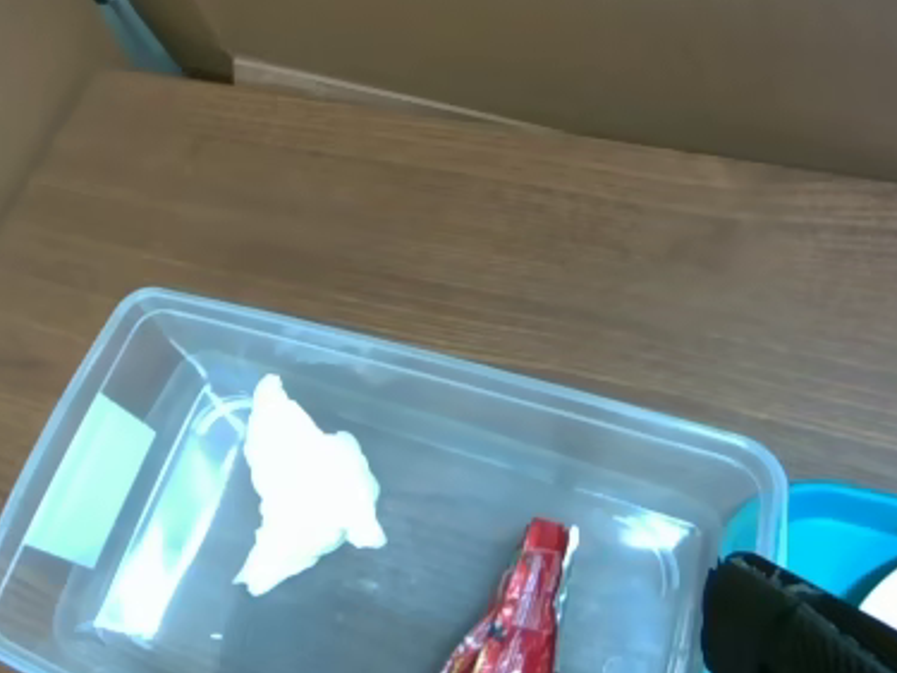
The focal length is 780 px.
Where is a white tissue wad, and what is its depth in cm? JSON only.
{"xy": [297, 504], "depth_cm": 38.9}
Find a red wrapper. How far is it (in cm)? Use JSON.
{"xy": [510, 643], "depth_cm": 35.2}
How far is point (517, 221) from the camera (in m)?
0.50
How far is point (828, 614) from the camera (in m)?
0.07
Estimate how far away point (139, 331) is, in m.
0.41
